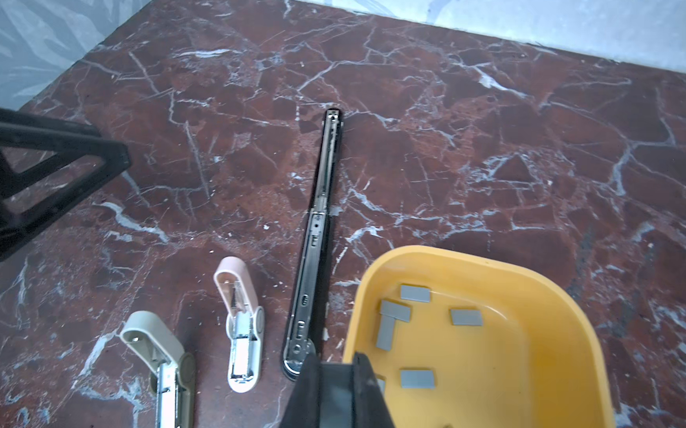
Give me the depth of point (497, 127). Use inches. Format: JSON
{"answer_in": 14.0}
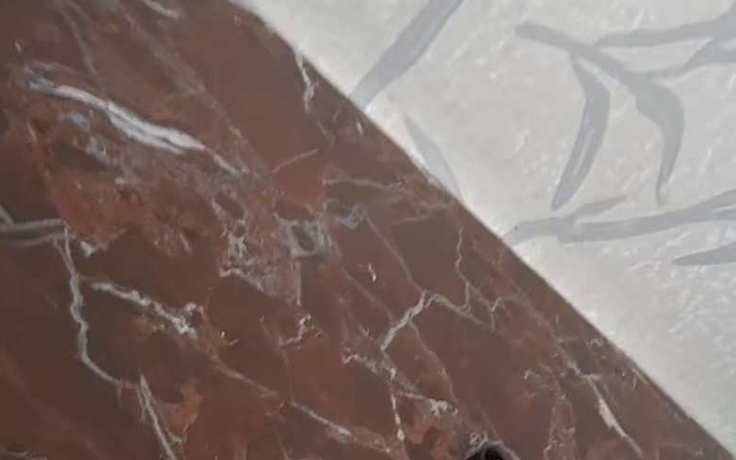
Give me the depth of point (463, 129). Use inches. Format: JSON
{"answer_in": 23.5}
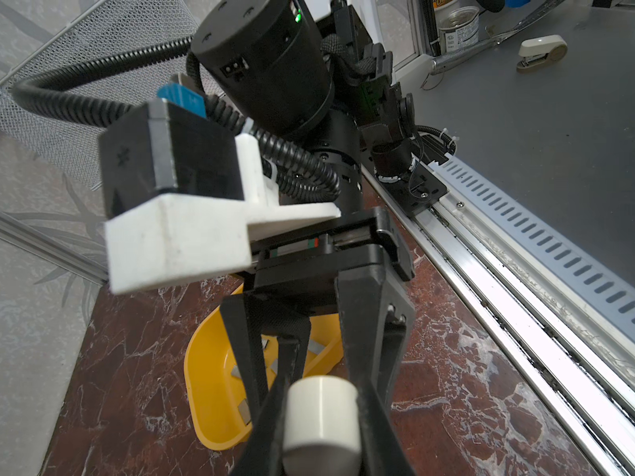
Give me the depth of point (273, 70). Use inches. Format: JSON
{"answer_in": 5.1}
